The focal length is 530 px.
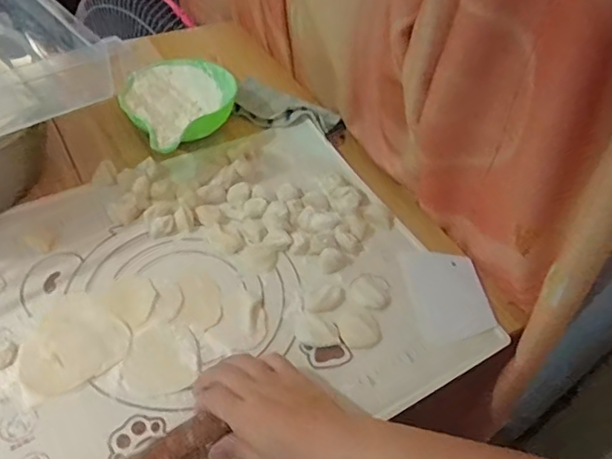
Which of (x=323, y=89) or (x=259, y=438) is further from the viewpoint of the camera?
(x=323, y=89)

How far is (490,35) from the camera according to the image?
437mm

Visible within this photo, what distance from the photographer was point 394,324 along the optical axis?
0.535 m

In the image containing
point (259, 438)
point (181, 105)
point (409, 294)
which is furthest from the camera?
point (181, 105)

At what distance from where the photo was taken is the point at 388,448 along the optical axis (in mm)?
374

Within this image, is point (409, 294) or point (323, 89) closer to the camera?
point (409, 294)

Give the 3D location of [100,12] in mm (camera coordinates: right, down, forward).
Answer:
(-403, -426, 1036)

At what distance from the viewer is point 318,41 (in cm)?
68.7

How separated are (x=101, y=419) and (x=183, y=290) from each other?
140 millimetres

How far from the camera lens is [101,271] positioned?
0.551 m

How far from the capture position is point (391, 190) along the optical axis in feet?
2.267

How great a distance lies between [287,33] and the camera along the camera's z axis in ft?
2.593

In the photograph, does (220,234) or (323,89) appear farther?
(323,89)

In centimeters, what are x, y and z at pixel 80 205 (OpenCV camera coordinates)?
(-25.3, -2.7, 59.1)

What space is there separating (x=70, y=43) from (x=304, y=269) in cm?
37.3

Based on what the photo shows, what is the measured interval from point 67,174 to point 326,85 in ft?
1.203

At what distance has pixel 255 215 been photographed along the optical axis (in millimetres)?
611

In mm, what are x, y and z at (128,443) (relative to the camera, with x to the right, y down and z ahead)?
(-146, 176, 435)

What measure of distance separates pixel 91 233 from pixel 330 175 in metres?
0.290

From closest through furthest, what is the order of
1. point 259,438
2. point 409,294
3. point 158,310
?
point 259,438
point 158,310
point 409,294

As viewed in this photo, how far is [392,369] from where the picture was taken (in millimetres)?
506

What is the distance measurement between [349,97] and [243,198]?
0.641ft

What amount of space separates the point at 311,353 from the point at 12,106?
0.383 m
